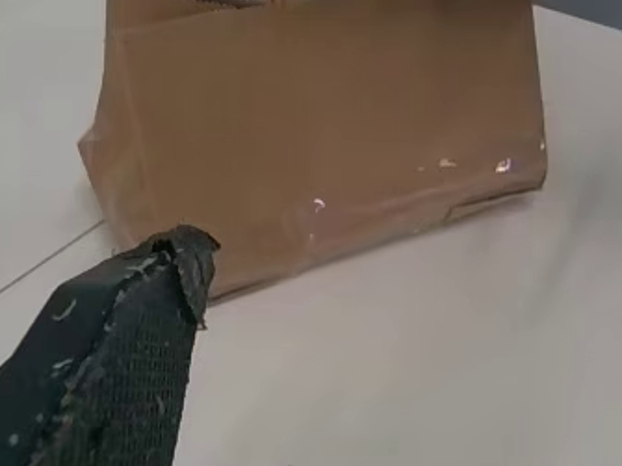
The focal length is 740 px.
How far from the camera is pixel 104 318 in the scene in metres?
0.074

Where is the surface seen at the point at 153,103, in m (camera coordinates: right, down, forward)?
(-0.059, -0.049, 0.282)

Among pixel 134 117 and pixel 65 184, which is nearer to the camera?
pixel 134 117

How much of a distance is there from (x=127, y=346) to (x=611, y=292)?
304 mm

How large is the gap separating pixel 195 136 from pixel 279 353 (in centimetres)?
9.4

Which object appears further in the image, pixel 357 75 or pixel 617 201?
pixel 617 201

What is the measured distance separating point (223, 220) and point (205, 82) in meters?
0.058

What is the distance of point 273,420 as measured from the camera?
28.2 centimetres

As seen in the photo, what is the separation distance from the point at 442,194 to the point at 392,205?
2.7 centimetres

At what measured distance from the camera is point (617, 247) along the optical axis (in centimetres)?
35.8

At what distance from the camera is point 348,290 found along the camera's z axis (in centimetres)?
33.2

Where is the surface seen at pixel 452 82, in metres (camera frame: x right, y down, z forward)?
(0.064, -0.068, 0.325)

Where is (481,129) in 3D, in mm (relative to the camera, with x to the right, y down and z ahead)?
(81, -50, 341)

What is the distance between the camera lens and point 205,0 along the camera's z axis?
273 millimetres

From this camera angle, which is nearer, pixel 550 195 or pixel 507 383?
pixel 507 383

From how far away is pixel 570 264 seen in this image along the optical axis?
0.348 m

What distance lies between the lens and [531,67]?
337mm

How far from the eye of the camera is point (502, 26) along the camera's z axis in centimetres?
32.2

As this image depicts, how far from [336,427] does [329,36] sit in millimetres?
154

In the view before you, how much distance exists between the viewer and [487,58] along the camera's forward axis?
0.327m

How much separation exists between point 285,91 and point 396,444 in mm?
144
